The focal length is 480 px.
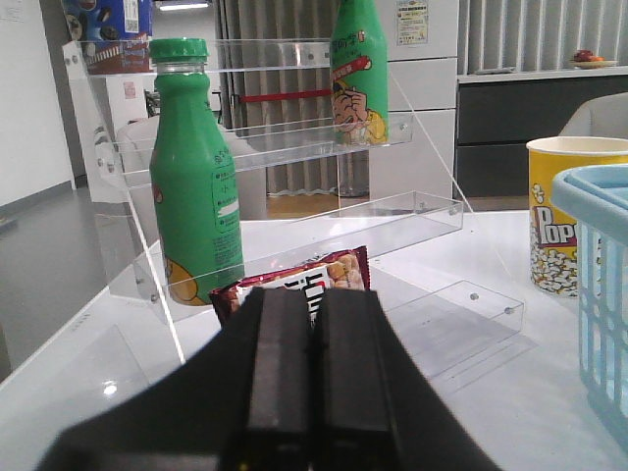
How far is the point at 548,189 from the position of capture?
21.82 inches

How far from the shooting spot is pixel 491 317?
543 millimetres

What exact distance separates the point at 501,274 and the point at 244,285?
426mm

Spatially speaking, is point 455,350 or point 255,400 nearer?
point 255,400

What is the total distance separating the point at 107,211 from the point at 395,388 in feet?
1.59

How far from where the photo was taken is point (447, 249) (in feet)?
2.47

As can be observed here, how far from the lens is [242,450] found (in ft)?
0.22

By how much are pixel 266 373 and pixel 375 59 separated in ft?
1.60

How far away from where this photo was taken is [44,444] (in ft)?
1.27

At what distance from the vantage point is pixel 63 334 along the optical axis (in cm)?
55.8

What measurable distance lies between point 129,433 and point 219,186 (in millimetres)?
316

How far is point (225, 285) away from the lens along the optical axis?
38.0 centimetres

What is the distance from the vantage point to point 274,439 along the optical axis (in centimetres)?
7.0

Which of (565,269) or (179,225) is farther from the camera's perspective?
(565,269)

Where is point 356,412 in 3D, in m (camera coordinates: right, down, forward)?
(0.006, 0.030, 0.072)

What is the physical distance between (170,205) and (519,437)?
0.32 meters

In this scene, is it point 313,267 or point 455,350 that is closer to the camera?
point 313,267

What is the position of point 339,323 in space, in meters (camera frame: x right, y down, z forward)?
(0.005, 0.022, 0.098)

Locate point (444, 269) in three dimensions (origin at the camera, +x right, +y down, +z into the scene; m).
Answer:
(0.183, 0.079, 0.683)

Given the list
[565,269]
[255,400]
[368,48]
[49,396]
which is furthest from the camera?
[565,269]

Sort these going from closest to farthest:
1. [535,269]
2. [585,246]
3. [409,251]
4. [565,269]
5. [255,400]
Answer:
[255,400]
[585,246]
[565,269]
[535,269]
[409,251]

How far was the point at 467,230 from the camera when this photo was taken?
2.745 feet

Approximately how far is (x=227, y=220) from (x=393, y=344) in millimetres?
300
